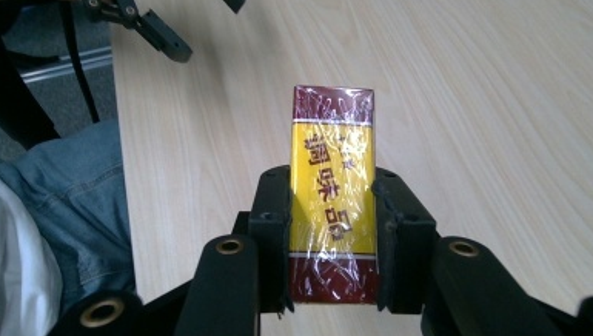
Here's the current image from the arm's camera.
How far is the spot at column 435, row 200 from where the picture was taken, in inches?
Approx. 11.0 inches.
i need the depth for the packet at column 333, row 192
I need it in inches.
Approx. 3.7 inches.
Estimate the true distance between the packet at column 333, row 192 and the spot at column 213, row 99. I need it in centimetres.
Approx. 26.5 centimetres.
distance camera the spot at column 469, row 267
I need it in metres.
Approx. 0.063 metres.
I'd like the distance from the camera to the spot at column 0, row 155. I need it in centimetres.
Approx. 111.2 centimetres.
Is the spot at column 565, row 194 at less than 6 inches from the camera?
No.
